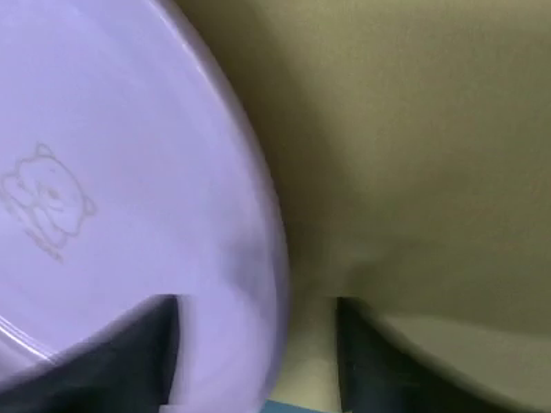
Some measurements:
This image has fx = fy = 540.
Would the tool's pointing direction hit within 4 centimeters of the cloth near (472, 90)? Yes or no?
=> No.
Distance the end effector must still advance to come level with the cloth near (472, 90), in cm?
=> 1.2
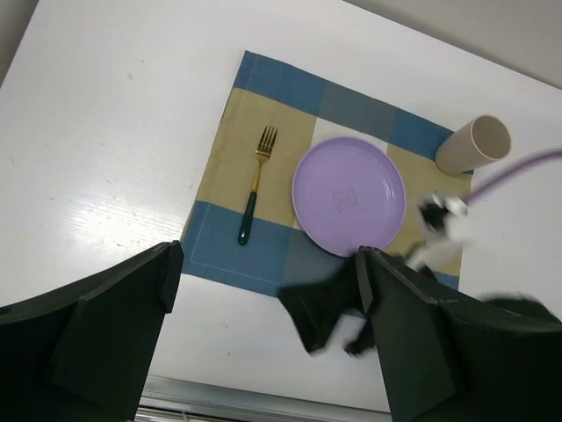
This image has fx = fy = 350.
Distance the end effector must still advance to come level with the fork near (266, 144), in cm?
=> 35.9
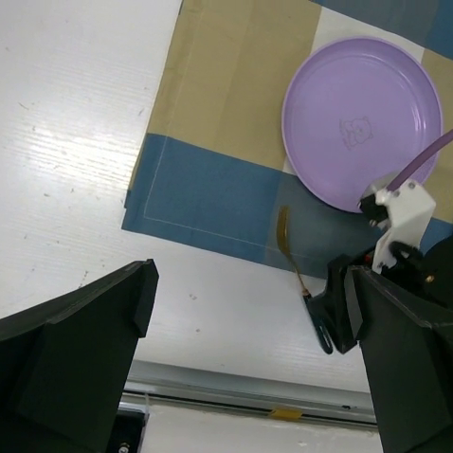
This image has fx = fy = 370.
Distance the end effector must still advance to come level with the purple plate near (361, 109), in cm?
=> 31.3
